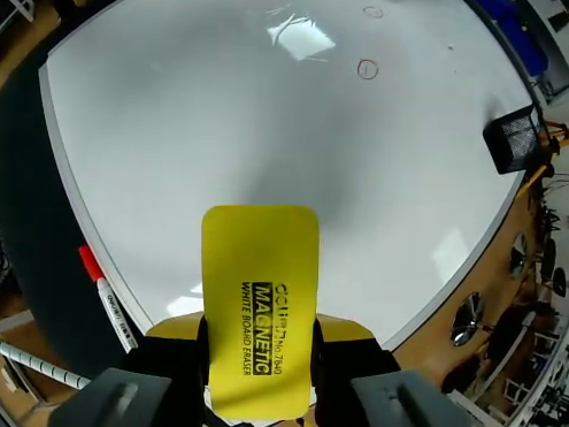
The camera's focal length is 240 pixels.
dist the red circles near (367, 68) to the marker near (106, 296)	36.5 cm.
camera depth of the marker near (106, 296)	17.7 cm.
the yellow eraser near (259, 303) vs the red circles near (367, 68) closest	The yellow eraser.
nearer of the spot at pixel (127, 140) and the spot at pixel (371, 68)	The spot at pixel (127, 140).
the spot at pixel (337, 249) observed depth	21.3 cm.
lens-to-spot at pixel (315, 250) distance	10.5 cm.
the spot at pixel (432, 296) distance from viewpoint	22.9 cm.
